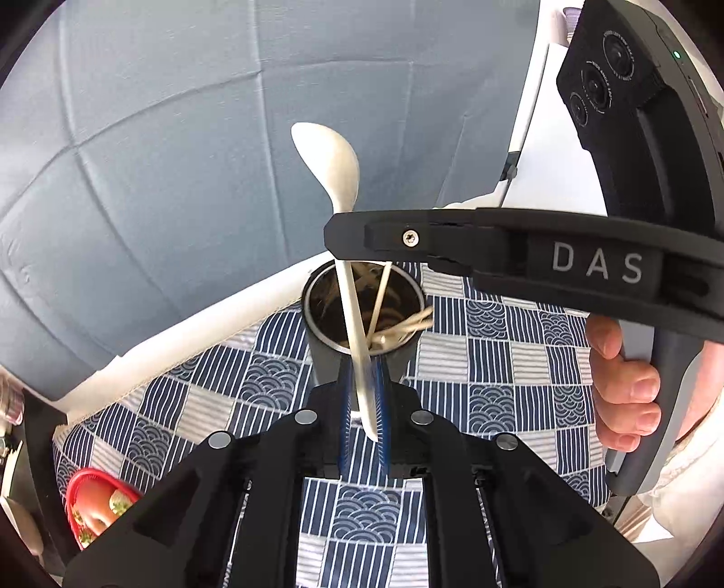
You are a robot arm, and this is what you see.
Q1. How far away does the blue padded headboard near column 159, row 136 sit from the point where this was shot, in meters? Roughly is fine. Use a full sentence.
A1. The range from the camera to the blue padded headboard near column 159, row 136 is 0.18 m.

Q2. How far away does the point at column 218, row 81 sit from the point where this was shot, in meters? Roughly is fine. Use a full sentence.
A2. The range from the camera to the point at column 218, row 81 is 0.18 m.

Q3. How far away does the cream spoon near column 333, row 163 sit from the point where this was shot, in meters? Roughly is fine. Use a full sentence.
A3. The range from the camera to the cream spoon near column 333, row 163 is 0.12 m.

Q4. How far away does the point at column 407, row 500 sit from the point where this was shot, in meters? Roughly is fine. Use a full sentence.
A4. The range from the camera to the point at column 407, row 500 is 0.25 m.

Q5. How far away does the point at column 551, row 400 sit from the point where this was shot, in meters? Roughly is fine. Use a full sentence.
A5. The range from the camera to the point at column 551, row 400 is 0.33 m.

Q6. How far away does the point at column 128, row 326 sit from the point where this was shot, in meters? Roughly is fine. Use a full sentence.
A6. The range from the camera to the point at column 128, row 326 is 0.30 m.

